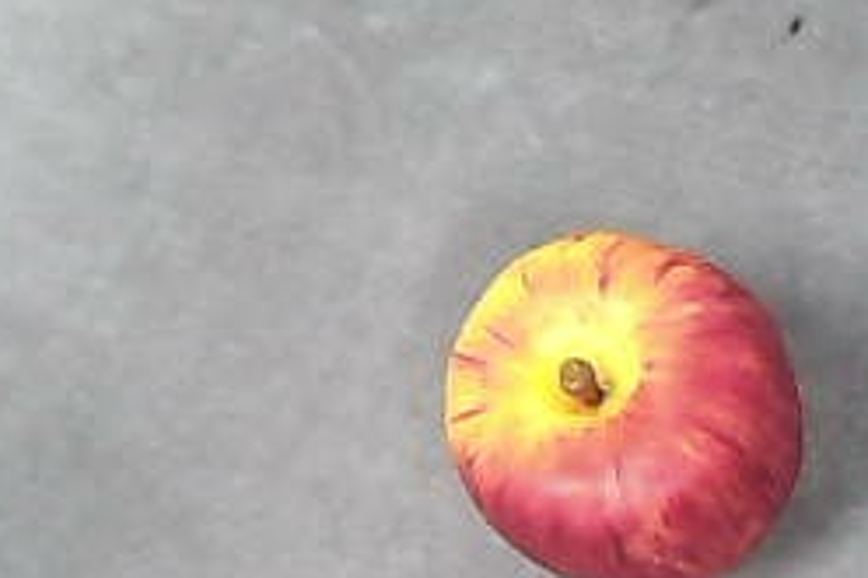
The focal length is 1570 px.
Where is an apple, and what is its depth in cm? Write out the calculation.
Position in the image: (624, 411)
Edges: (446, 413), (803, 413)
Size in the image = 803 - 446 = 357 px
Real size ≈ 6.8 cm
Depth = focal length × real size / size in the image = 1570 × 6.8 / 357 = 29.9 cm
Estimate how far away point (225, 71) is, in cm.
44.2
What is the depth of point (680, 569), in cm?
30.5
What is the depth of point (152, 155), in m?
0.440
